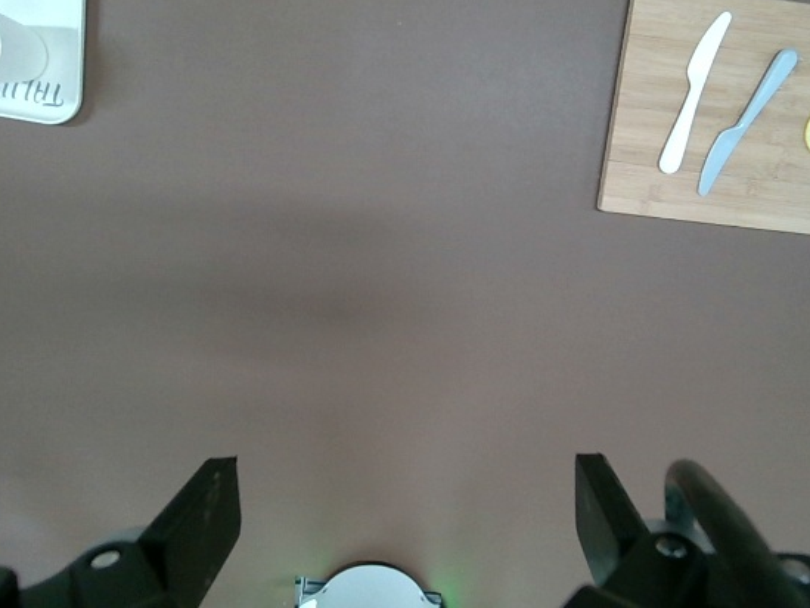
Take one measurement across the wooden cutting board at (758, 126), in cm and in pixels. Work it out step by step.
Physical size ≈ 24.1 cm
Edge pixels: (746, 226), (775, 1)
Size in the image = √((775 − 746)² + (226 − 1)²) = 227 px
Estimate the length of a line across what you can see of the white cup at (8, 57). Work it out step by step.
Physical size ≈ 6.0 cm
Edge pixels: (8, 18), (8, 81)
Size in the image = 81 − 18 = 63 px
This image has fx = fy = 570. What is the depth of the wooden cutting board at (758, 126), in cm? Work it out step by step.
Depth = focal length × physical size ÷ size in the image = 570 × 24.1 ÷ 227 = 60.5 cm
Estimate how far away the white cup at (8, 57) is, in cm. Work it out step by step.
Depth = focal length × physical size ÷ size in the image = 570 × 6.0 ÷ 63 = 54.3 cm
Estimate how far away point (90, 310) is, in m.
0.65
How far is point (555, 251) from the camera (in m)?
0.65
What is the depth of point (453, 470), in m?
0.70
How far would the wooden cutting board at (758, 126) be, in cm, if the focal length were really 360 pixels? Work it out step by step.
Depth = focal length × physical size ÷ size in the image = 360 × 24.1 ÷ 227 = 38.2 cm
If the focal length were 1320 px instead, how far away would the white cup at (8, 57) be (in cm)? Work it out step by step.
Depth = focal length × physical size ÷ size in the image = 1320 × 6.0 ÷ 63 = 125.7 cm
